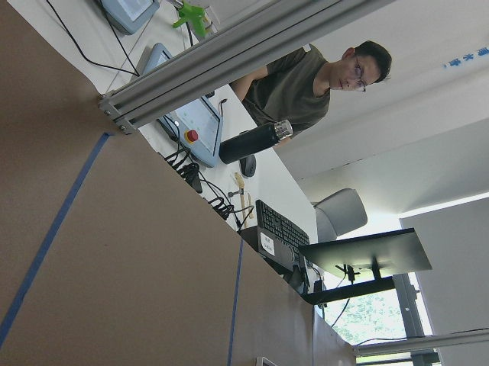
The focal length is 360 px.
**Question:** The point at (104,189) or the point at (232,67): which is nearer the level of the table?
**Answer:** The point at (104,189) is lower.

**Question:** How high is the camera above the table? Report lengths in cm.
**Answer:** It's 39.1 cm up.

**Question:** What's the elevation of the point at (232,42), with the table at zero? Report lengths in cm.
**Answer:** Its height is 23.5 cm.

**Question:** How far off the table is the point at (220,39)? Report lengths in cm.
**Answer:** It's 22.5 cm up.

